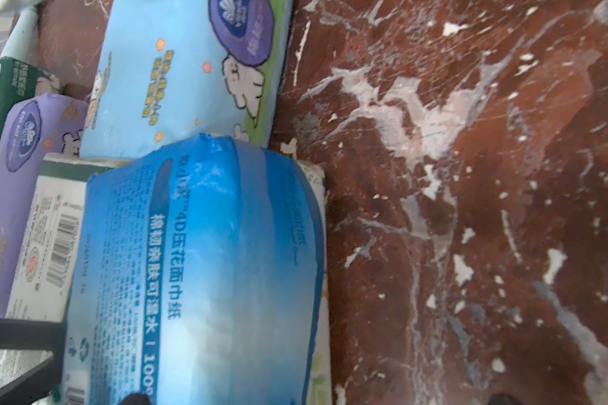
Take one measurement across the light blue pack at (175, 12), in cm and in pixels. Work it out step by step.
Actual span ≈ 9.4 cm
Edge pixels: (113, 1), (287, 34)
Span in the image = √((287 - 113)² + (34 - 1)²) = 177 px
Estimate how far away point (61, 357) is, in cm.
17.4
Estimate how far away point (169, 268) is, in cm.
13.5
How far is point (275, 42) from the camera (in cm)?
21.0
